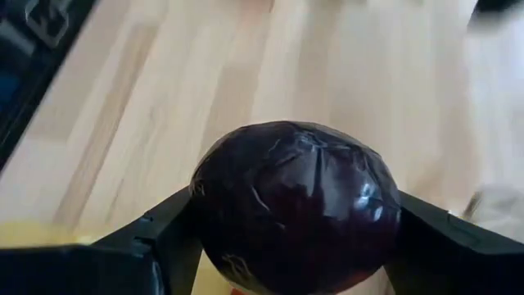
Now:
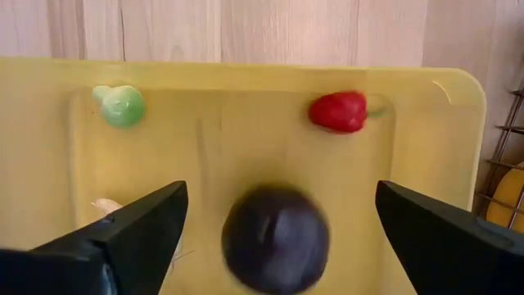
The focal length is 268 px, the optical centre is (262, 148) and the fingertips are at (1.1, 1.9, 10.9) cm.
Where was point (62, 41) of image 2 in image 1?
[66, 212]
